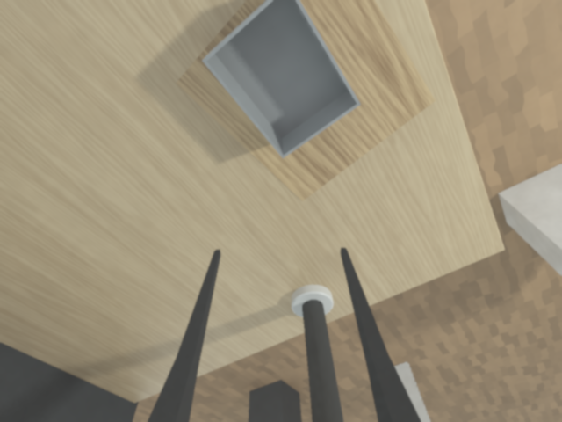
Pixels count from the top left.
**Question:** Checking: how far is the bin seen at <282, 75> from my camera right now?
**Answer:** From the lens, the bin seen at <282, 75> is about 0.409 m away.

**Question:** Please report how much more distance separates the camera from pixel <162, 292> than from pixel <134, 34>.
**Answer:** Seen from the camera, pixel <162, 292> lies further off than pixel <134, 34> by about 0.271 m.

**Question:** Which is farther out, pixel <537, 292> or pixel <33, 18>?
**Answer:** As for pixel <537, 292> and pixel <33, 18>, the farther away is pixel <537, 292>.

